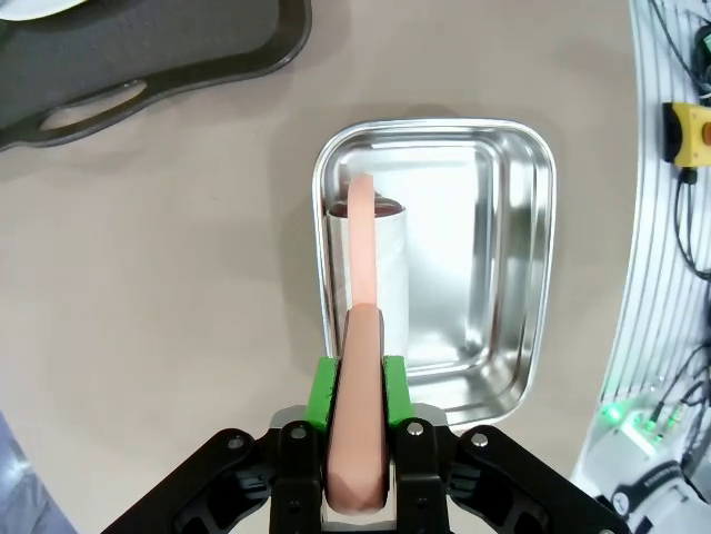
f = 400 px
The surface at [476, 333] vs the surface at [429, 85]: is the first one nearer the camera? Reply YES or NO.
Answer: NO
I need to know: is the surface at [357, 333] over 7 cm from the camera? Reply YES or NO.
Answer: YES
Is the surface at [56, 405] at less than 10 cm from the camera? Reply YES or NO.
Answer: NO
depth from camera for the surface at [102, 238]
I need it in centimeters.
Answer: 23.9 cm
